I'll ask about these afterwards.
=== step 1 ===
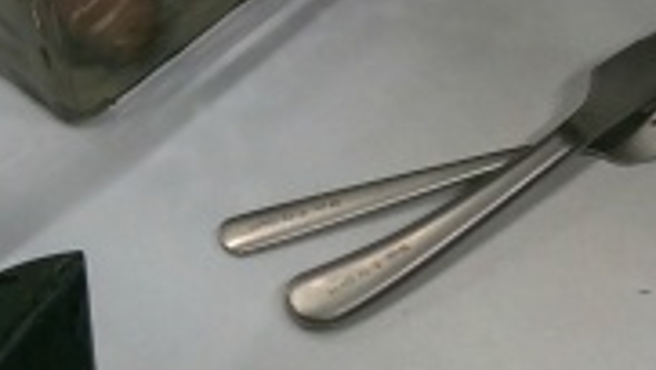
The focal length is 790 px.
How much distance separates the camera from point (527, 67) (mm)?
The depth is 295 millimetres.
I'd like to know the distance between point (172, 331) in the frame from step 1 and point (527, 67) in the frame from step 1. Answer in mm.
Approximately 164 millimetres.
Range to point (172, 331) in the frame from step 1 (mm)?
Point (172, 331) in the frame from step 1 sits about 216 millimetres away.
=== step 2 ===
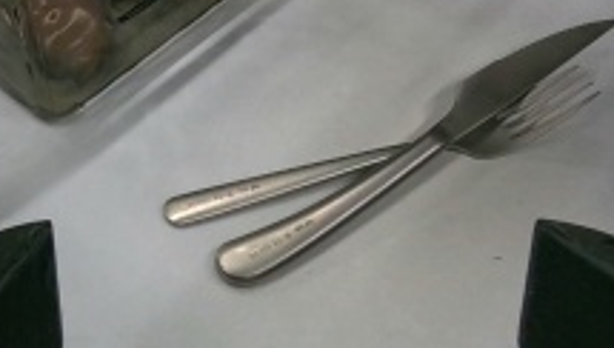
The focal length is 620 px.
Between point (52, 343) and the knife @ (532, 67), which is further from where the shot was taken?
That's the knife @ (532, 67).
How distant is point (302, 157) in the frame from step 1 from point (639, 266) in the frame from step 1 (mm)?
Roughly 113 millimetres.
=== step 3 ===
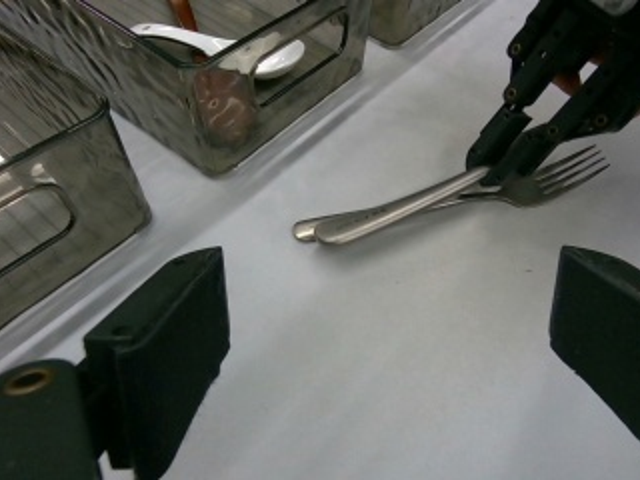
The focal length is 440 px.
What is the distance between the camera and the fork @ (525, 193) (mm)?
Roughly 262 millimetres.
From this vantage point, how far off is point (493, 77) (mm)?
About 328 millimetres.
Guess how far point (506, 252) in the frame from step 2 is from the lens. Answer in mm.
Roughly 254 millimetres from the viewpoint.
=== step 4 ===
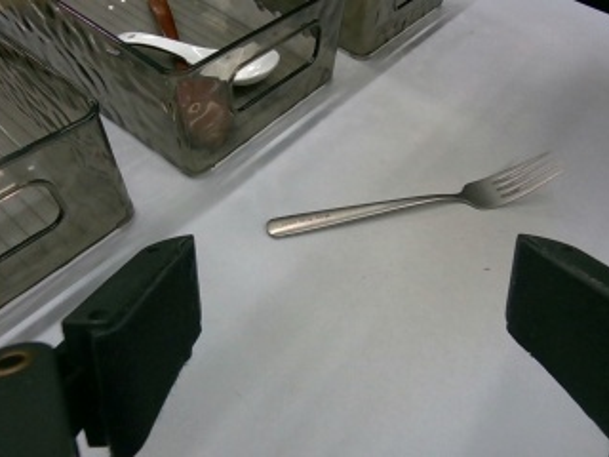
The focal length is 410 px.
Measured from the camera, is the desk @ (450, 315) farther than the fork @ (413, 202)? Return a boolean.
False
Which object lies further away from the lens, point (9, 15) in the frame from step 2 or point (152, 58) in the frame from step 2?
Point (152, 58) in the frame from step 2, by depth.
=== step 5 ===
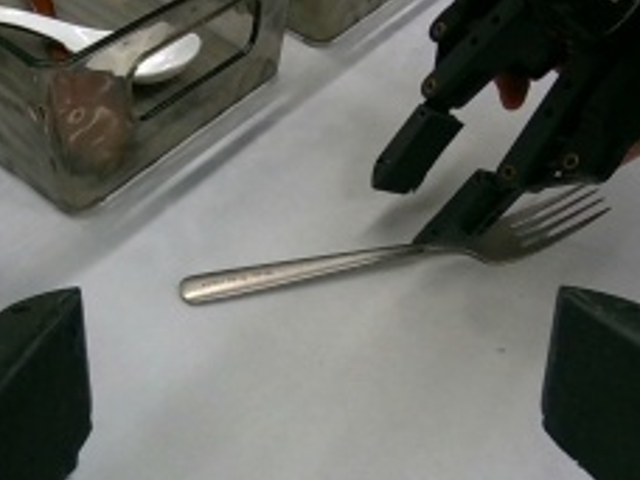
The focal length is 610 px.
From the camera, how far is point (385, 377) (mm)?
The camera is 235 millimetres from point (385, 377).
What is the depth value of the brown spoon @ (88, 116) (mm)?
Somewhere near 223 millimetres.
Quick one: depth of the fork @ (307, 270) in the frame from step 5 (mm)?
Depth: 256 millimetres.
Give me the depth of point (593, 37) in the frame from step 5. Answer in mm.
Approximately 202 millimetres.
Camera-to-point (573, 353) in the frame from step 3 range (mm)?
Looks like 86 millimetres.
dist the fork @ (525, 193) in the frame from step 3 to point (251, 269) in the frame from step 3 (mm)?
I get 173 millimetres.
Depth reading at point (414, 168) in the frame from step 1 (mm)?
It's 260 millimetres away.
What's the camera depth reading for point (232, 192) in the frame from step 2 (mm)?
Approximately 242 millimetres.
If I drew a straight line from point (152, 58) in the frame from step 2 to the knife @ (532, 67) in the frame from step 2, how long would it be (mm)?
173 millimetres or so.
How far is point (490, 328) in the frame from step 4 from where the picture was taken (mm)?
Depth: 220 millimetres.
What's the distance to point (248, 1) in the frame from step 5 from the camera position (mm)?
It's 281 millimetres away.
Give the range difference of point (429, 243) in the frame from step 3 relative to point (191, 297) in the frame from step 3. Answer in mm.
Roughly 158 millimetres farther from the camera.
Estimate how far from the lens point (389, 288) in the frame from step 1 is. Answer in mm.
It's about 231 millimetres away.
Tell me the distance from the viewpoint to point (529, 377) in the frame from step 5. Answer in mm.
It's 248 millimetres away.
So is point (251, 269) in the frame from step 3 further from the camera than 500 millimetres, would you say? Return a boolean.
False
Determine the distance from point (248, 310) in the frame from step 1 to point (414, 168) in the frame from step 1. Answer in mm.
The distance is about 76 millimetres.
